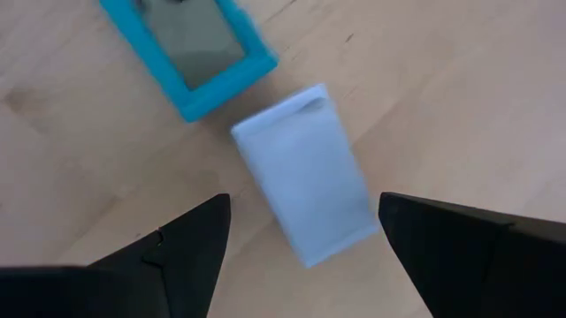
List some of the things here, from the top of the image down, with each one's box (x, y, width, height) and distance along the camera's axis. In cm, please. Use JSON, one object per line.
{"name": "blue rectangular frame", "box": [100, 0, 178, 122], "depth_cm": 9.1}
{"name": "white rectangular box", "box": [232, 84, 146, 183], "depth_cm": 9.9}

